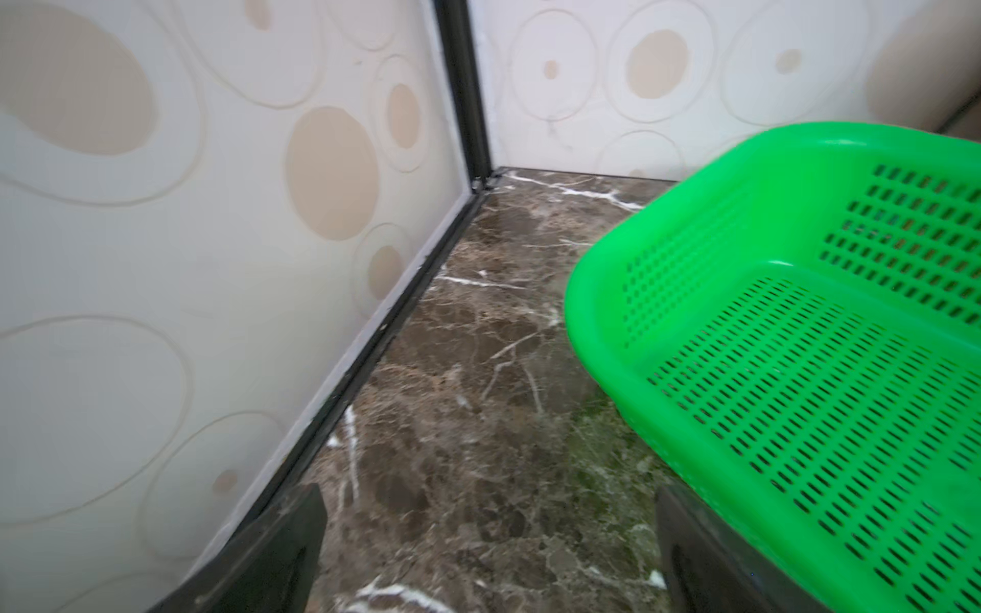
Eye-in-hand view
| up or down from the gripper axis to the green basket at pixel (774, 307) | Down |
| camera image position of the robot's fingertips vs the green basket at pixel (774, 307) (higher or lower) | Lower |
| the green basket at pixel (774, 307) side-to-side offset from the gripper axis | Right: 8.6 in |
